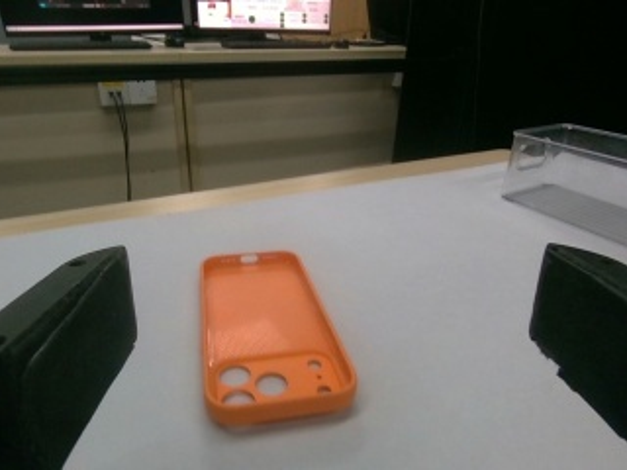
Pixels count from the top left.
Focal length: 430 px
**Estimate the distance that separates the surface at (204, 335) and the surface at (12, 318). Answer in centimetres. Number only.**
18.7

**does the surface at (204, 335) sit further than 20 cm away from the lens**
yep

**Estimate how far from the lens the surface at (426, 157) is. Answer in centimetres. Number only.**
157.9

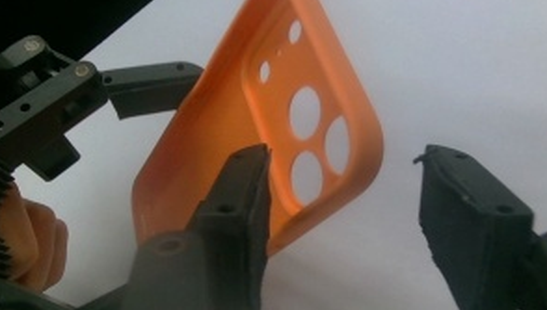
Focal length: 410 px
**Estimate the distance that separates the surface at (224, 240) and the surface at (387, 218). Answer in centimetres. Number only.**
16.7

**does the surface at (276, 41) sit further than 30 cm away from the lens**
nope

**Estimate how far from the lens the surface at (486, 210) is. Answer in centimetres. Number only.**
6.8

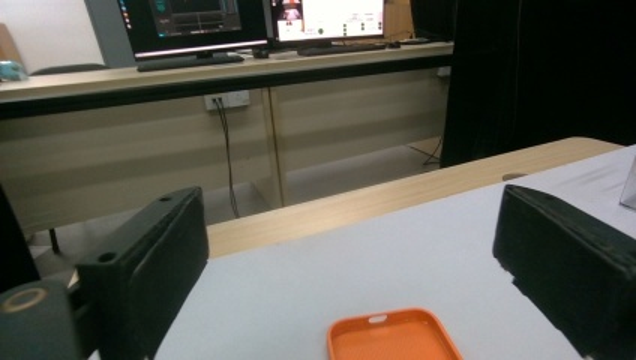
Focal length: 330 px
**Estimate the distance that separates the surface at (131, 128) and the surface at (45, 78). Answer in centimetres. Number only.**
46.5

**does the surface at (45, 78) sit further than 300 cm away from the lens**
nope

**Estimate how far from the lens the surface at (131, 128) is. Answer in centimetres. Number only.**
119.3

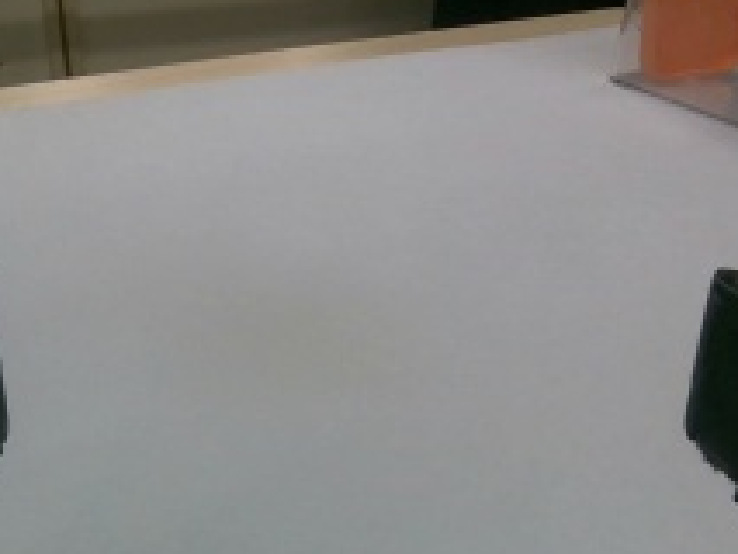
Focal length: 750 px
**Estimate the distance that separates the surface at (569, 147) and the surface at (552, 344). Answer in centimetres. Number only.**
17.5

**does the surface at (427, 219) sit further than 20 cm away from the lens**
yep

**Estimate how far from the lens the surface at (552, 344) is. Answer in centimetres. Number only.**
26.0

